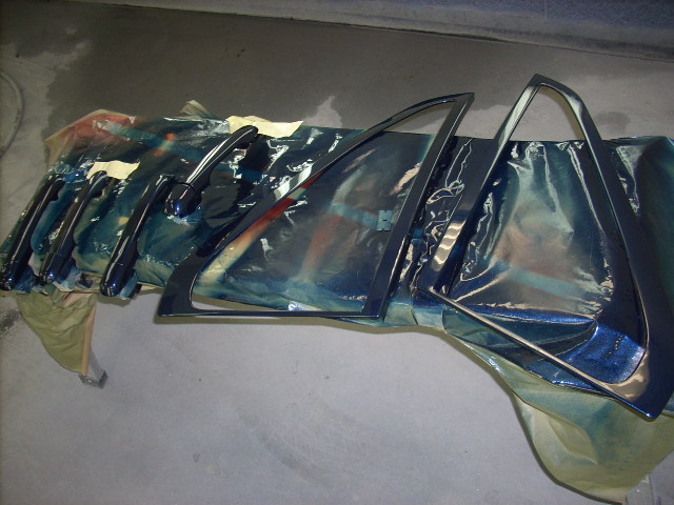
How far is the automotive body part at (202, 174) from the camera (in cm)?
121.9
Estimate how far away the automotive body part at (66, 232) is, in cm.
115.8
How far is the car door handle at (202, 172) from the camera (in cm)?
121.9
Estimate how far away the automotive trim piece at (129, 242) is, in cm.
113.8
